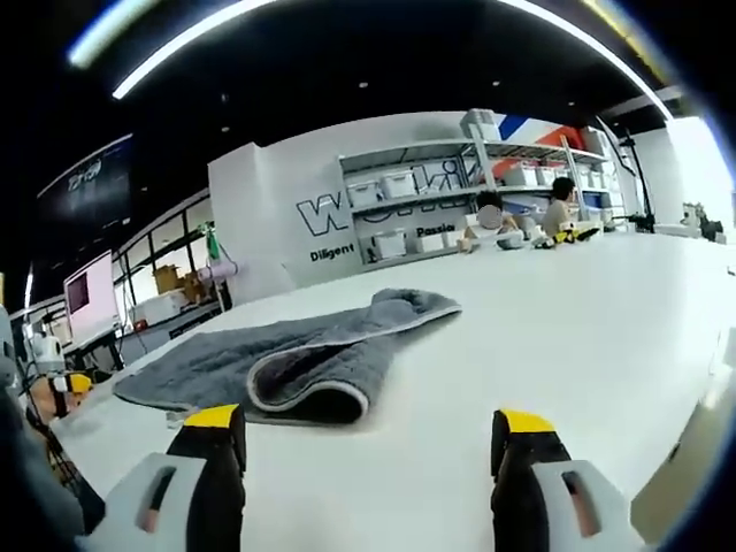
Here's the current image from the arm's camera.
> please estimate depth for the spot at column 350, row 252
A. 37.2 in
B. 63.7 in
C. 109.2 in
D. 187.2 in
C
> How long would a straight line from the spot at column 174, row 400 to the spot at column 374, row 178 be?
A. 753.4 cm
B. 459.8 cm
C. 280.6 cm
C
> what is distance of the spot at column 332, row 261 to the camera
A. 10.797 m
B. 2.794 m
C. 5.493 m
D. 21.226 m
B
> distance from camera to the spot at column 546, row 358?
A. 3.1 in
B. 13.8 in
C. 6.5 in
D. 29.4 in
C
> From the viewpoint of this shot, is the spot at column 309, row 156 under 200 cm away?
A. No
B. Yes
A
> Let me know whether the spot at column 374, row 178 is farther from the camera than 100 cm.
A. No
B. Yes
B
